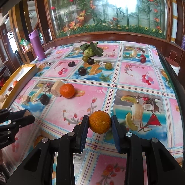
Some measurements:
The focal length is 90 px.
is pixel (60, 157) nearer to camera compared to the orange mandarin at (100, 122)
yes
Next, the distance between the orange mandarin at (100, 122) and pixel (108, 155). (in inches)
2.7 in
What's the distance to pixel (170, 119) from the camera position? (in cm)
12.5 cm
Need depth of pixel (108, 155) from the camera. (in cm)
11.3 cm
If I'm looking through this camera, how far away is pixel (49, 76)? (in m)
0.306 m
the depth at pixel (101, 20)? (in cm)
92.3 cm
